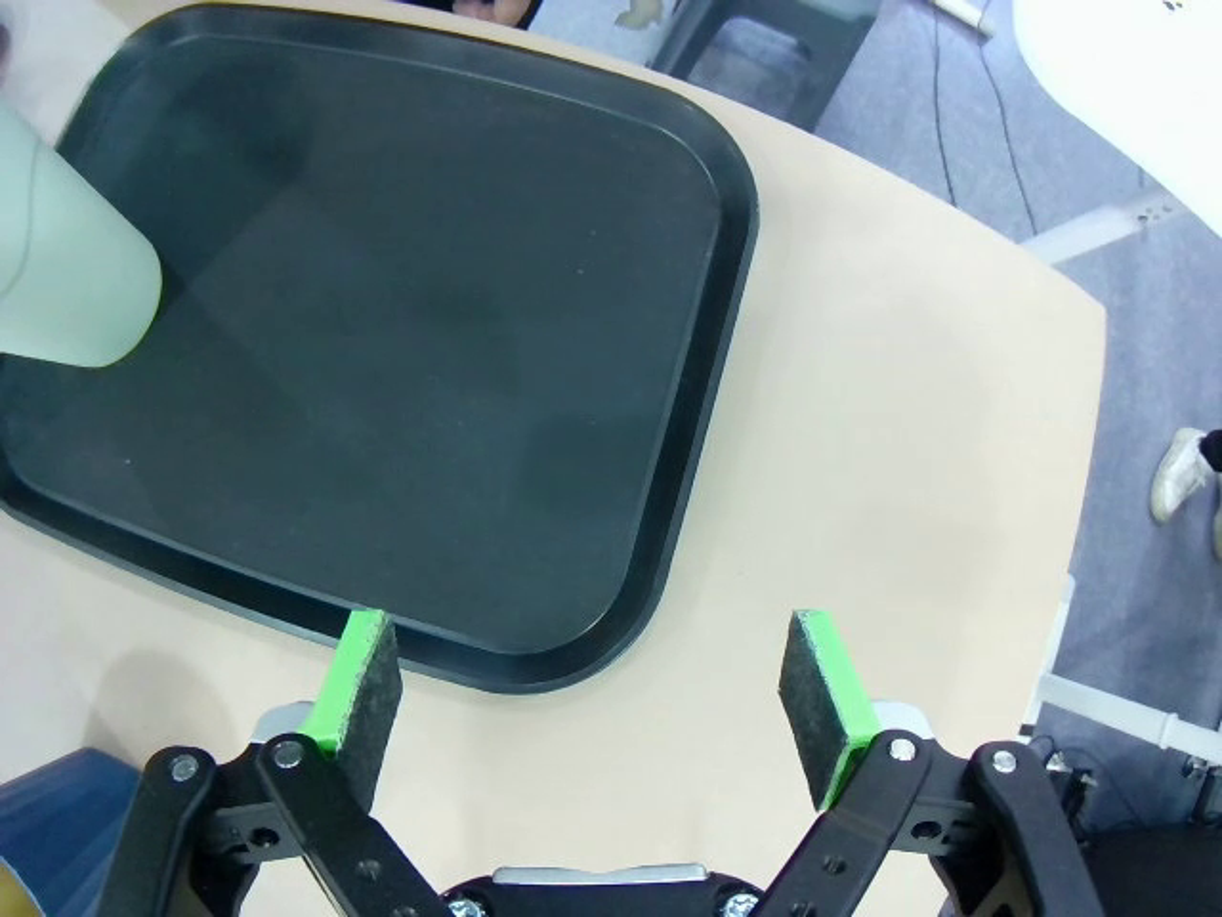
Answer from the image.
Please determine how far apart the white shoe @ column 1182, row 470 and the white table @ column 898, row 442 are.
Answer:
65.2 in
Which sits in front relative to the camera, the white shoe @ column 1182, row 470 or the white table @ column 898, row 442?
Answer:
the white table
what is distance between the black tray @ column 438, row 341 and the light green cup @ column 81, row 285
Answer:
5.8 in
